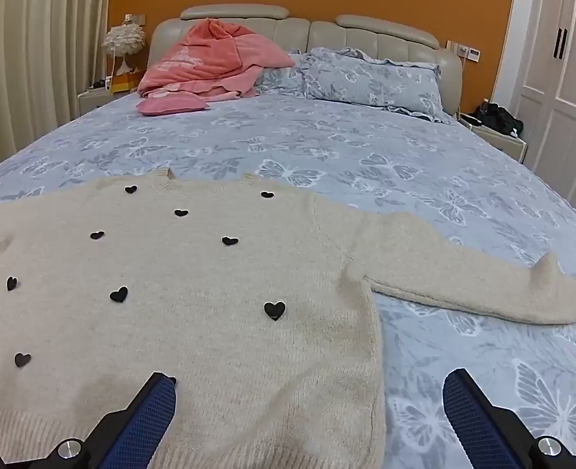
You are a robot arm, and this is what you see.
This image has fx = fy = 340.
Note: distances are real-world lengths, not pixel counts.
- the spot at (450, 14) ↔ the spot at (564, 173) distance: 1.24 m.
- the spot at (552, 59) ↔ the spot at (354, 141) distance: 1.81 m.
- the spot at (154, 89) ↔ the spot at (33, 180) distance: 0.90 m.
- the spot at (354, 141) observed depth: 0.92 m.
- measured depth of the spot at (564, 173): 1.48 m.
